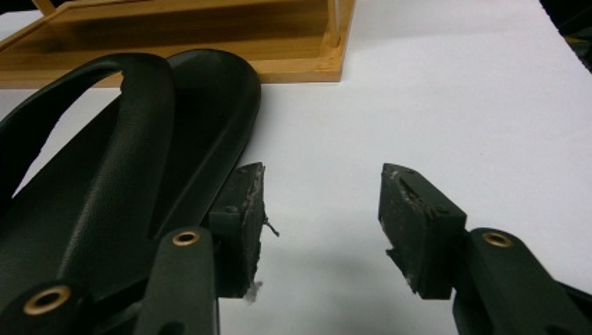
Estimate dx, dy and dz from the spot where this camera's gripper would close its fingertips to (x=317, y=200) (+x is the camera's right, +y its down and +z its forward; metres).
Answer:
(0.003, 0.011, 0.048)

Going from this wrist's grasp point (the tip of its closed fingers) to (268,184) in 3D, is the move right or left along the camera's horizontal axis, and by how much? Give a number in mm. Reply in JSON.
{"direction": "left", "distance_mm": 24}

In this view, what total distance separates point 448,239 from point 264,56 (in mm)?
235

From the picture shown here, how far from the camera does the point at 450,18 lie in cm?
26.8

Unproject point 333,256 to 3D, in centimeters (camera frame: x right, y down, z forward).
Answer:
(1.7, 4.1, 13.9)

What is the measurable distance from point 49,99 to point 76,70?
0.021 metres

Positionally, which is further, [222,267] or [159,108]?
[159,108]

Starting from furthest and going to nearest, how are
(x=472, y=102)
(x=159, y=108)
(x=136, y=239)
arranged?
(x=472, y=102) → (x=159, y=108) → (x=136, y=239)

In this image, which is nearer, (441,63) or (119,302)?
(119,302)

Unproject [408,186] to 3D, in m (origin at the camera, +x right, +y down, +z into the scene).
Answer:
(0.031, 0.005, 0.083)

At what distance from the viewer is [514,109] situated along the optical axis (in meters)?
0.181

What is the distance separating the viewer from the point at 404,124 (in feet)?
0.616

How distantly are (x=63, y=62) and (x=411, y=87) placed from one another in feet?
1.191

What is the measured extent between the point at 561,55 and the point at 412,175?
0.682 ft

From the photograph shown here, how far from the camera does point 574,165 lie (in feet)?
0.490

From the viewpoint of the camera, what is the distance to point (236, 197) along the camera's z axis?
0.080m

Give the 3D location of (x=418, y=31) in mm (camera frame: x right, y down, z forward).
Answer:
(106, -118, 262)

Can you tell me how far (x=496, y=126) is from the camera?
17.5cm

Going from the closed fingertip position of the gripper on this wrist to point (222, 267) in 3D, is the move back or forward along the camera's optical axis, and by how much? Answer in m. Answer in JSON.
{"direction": "back", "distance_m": 0.038}

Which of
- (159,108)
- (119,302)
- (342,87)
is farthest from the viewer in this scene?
(342,87)

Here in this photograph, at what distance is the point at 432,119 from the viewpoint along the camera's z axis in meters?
0.187

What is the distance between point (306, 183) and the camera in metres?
0.169

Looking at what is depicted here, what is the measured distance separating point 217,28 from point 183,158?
213 mm

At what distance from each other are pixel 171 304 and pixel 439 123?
0.587 feet

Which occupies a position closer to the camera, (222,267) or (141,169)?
(222,267)

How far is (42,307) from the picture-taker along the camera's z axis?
0.167 ft

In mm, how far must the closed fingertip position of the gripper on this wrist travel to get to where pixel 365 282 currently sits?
50
